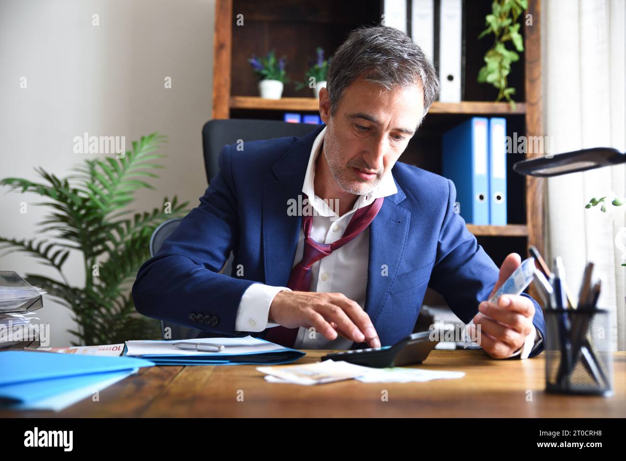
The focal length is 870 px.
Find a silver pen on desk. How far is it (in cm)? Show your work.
Position in the image: (200, 347)
Opposite edges: (173, 345), (225, 348)
Size in pixels = sqrt((225 - 173)**2 + (348 - 345)**2) = 52 px
True size ~ 8.4 cm
Depth = focal length * true size / size in pixels = 870 * 8.4 / 52 = 140.5 cm
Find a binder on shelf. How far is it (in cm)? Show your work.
Position in the image: (469, 167)
Opposite edges: (465, 121), (474, 223)
Size in pixels = sqrt((474 - 465)**2 + (223 - 121)**2) = 102 px
True size ~ 29.1 cm
Depth = focal length * true size / size in pixels = 870 * 29.1 / 102 = 248.2 cm
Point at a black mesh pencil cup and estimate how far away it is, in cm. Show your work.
Position in the image: (578, 351)
Opposite edges: (574, 309), (582, 393)
Size in pixels = sqrt((582 - 574)**2 + (393 - 309)**2) = 84 px
True size ~ 11.1 cm
Depth = focal length * true size / size in pixels = 870 * 11.1 / 84 = 115.0 cm
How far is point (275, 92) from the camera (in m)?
2.494
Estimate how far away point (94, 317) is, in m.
2.490
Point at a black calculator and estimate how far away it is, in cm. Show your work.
Position in the image: (390, 353)
Opposite edges: (321, 360), (438, 342)
Size in pixels = sqrt((438 - 321)**2 + (360 - 342)**2) = 118 px
True size ~ 17.9 cm
Depth = focal length * true size / size in pixels = 870 * 17.9 / 118 = 132.0 cm
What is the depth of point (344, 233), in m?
1.828
